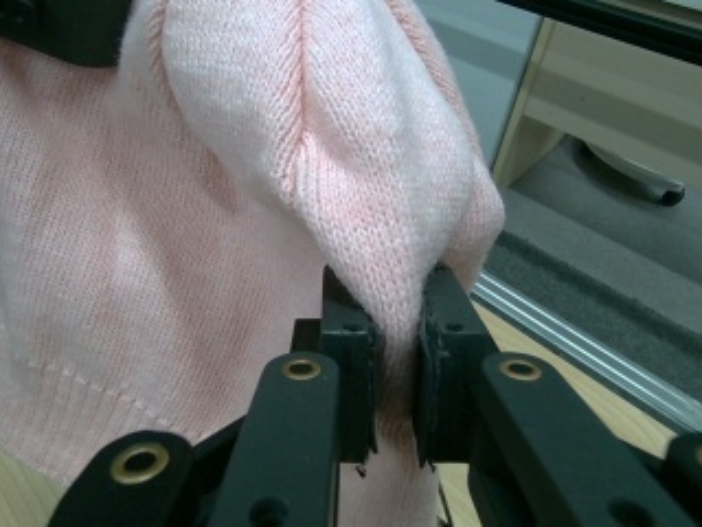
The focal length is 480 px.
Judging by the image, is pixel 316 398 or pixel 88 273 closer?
pixel 316 398

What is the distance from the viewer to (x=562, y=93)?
4.051 feet

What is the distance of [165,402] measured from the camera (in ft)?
0.55

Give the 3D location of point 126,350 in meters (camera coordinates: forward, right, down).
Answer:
(0.165, -0.079, 0.030)

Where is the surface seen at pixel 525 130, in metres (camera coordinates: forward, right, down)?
(1.441, 0.525, -0.400)

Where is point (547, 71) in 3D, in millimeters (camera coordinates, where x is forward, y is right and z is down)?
(1235, 508, -497)

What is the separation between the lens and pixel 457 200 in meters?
0.10

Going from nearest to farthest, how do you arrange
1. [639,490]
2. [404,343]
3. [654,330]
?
[639,490] → [404,343] → [654,330]

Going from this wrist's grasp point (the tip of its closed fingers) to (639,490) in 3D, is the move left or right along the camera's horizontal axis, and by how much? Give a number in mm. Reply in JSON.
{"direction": "right", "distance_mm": 22}

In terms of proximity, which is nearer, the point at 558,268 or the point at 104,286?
the point at 104,286

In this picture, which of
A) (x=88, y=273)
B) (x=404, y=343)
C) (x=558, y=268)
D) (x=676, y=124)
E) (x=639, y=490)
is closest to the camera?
(x=639, y=490)

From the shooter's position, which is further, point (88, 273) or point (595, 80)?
point (595, 80)

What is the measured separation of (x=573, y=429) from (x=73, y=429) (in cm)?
17.6

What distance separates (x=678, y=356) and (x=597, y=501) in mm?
1394

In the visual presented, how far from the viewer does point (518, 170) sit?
5.304ft

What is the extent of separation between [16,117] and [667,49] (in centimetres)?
91.5

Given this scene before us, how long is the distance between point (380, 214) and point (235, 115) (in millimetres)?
34

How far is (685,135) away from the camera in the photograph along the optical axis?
1.10m

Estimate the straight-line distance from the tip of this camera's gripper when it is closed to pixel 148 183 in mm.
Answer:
82

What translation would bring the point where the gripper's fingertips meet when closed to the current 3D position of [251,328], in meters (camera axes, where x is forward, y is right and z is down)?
(0.034, -0.038, 0.014)

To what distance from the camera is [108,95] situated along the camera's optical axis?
0.454 ft

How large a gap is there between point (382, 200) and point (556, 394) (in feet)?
0.14

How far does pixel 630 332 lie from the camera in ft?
4.02

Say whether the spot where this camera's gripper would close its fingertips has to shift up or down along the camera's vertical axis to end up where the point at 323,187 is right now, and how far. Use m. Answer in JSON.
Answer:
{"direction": "up", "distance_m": 0.020}

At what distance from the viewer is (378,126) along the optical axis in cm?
8.6

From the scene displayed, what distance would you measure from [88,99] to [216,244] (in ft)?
0.20

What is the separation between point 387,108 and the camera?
0.283 feet
